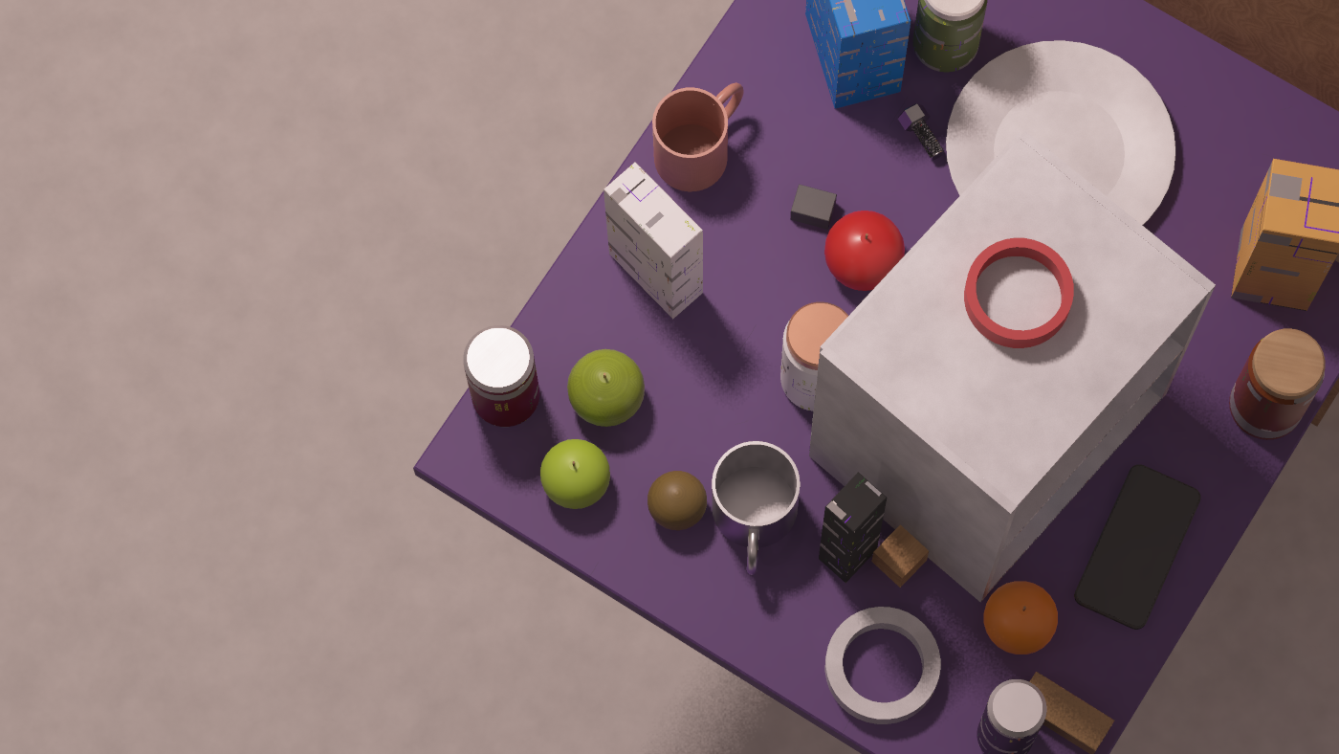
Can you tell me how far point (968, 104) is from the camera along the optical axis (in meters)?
3.266

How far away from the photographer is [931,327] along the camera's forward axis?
2870 mm

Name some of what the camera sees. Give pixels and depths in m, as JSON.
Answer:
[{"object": "box", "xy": [851, 527], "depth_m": 2.956}, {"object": "bolt", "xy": [921, 129], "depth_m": 3.255}]

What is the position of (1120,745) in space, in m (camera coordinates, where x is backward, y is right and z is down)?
(-3.944, 0.537, 0.439)

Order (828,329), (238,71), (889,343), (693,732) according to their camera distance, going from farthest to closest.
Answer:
(238,71), (693,732), (828,329), (889,343)

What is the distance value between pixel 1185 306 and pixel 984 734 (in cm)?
44.9

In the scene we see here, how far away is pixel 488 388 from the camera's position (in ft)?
10.092

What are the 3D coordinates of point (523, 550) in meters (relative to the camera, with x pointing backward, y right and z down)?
(-4.023, -0.177, 0.211)

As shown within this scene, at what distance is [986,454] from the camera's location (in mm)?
2836

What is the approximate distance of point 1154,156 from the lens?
3250mm

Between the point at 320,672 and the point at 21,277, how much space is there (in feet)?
2.091

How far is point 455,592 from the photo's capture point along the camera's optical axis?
4.008 metres

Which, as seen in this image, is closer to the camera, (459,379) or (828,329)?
(828,329)

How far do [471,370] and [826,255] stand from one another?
37.2cm

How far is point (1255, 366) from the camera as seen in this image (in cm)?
305.1

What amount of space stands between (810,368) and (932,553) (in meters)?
0.217

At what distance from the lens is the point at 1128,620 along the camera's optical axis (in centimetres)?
311.8

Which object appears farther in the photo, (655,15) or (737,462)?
(655,15)
